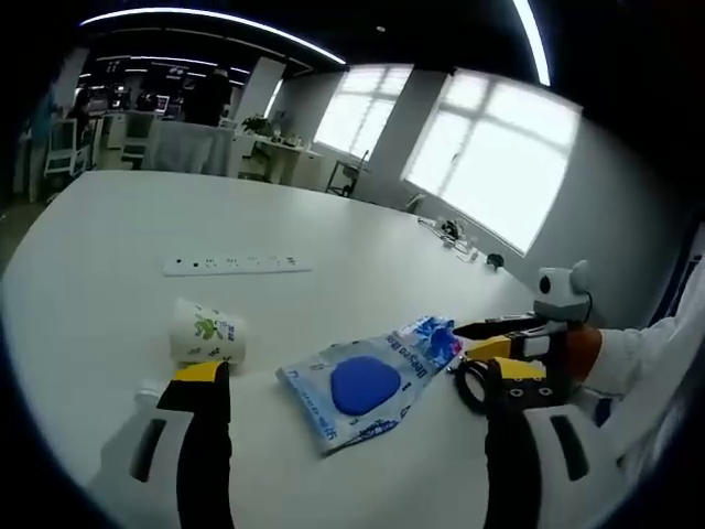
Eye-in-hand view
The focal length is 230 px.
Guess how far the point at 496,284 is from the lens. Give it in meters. Maybe 1.013 m.
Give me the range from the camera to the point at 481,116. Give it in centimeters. 197.3 cm or so.
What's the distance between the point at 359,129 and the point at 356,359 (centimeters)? The distance is about 376.7 cm.
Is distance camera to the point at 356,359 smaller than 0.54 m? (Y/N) Y.
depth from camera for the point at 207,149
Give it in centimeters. 80.6 cm or so.
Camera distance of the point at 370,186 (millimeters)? The point at 370,186 sits about 3104 mm away.
